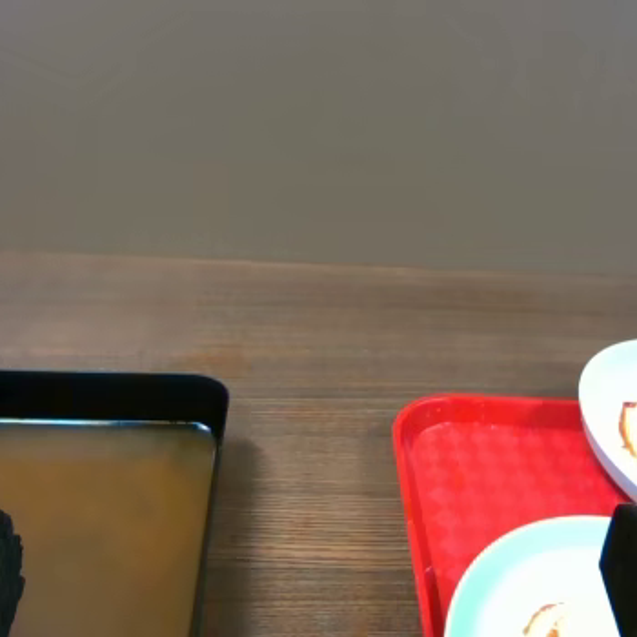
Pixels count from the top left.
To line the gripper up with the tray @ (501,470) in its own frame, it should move 11.6 cm right and 16.1 cm down.
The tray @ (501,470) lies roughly 29.1 cm from the fingertips.
